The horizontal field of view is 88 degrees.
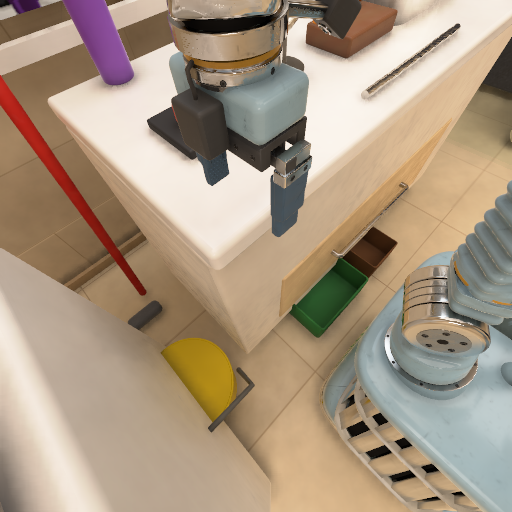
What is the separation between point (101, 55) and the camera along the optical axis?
0.51m

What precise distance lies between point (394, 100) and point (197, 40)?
48.4cm

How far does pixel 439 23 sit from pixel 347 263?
2.486ft

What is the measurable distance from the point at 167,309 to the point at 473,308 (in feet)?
3.58

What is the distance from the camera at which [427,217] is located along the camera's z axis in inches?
53.61

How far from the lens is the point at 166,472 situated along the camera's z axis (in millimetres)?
336

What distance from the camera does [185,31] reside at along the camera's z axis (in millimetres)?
139

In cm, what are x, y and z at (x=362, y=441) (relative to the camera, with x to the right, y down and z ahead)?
(29.2, 50.8, 72.4)

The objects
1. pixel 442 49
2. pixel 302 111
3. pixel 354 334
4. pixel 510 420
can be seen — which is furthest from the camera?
pixel 354 334

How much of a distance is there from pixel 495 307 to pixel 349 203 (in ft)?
1.45

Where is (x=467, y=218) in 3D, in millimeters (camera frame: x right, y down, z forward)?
(1078, -191, 1346)

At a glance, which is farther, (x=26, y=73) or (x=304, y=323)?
(x=304, y=323)

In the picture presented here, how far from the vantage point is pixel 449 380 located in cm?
47.1

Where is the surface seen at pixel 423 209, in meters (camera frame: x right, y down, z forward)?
(0.880, -0.244, 1.389)

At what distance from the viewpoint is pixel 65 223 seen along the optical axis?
1084 millimetres

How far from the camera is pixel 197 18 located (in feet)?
0.43

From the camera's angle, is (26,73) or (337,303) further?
(337,303)

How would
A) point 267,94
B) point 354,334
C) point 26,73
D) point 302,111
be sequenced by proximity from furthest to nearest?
point 354,334 → point 26,73 → point 302,111 → point 267,94

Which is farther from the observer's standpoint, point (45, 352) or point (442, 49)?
point (442, 49)

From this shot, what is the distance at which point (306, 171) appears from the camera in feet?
0.68

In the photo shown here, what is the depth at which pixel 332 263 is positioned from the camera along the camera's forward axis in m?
1.07

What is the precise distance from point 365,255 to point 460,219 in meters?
0.56

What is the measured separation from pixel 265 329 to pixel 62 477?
0.77 meters
